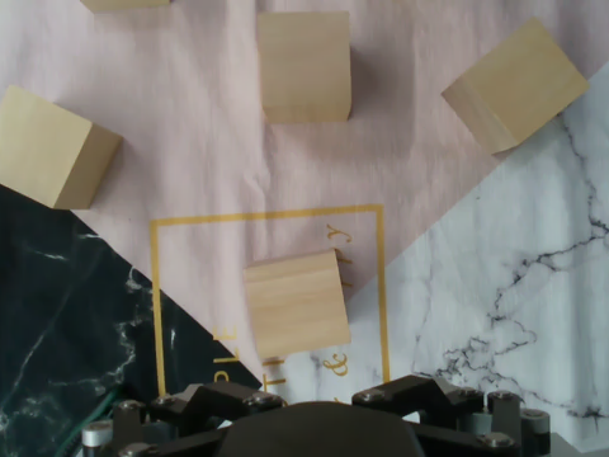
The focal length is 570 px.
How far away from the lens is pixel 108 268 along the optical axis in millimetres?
427

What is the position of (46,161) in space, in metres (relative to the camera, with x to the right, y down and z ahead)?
(-0.163, -0.042, 0.370)

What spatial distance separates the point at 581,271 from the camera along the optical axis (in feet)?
1.38

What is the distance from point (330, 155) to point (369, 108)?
45 mm

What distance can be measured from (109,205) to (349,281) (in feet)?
0.61

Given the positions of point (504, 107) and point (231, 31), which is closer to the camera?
point (504, 107)

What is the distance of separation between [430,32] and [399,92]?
50 millimetres

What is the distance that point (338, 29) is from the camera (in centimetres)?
36.4

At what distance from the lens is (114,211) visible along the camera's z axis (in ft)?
1.40

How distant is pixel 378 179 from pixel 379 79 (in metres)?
0.07

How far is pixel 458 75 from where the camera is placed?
0.42m

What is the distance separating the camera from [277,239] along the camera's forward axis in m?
0.42

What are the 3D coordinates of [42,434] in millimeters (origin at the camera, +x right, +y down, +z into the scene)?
(-191, 150, 430)

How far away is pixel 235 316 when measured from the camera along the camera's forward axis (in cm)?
42.6

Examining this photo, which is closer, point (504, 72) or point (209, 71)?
point (504, 72)

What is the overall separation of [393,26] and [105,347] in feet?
1.04

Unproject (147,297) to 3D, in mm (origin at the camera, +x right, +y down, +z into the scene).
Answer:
(-115, 51, 427)

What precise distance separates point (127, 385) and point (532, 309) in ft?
1.00

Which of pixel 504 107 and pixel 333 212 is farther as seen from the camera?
pixel 333 212

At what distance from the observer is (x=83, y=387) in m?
0.43

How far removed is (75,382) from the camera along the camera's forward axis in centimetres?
42.9
